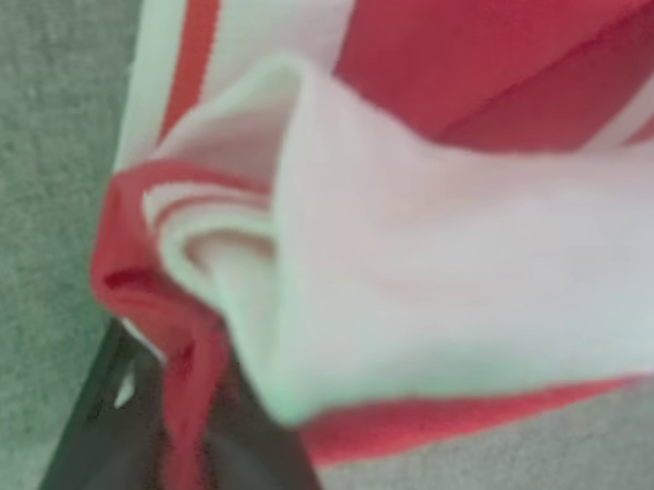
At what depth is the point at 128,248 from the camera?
0.08 m

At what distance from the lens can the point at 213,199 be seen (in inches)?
3.03

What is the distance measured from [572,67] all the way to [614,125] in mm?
11

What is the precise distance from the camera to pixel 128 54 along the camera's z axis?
0.07 m

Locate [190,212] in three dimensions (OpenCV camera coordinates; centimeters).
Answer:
(-1.5, -0.4, 7.7)

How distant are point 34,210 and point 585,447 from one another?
0.379 feet

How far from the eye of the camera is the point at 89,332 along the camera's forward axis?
0.09 m

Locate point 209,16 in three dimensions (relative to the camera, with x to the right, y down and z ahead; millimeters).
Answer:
(-12, -23, 71)

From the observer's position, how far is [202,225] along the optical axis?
77 millimetres

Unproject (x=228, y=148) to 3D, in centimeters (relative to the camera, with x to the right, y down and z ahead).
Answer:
(-1.1, -1.1, 7.7)

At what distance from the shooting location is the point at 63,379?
8.8cm

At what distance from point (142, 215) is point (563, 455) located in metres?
0.10

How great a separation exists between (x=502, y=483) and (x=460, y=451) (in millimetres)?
17

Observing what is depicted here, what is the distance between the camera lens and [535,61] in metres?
0.09

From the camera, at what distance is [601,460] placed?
150 mm

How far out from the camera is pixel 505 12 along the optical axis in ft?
0.28
